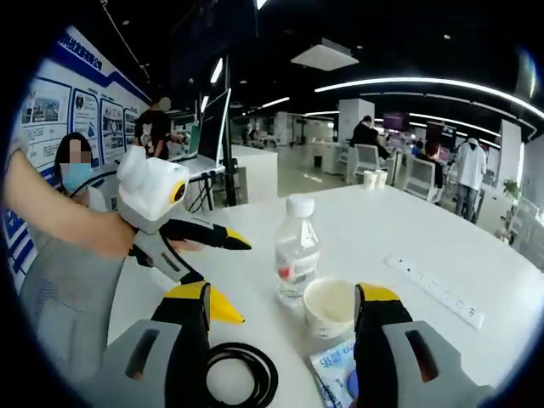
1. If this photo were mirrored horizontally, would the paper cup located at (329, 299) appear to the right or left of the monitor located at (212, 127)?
left
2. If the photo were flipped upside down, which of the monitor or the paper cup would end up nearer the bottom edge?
the monitor
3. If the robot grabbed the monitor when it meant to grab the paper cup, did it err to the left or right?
left
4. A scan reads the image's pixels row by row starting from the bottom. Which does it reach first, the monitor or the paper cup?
the paper cup
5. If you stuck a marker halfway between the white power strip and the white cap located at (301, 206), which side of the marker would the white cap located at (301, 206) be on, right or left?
left
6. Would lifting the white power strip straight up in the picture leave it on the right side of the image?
yes
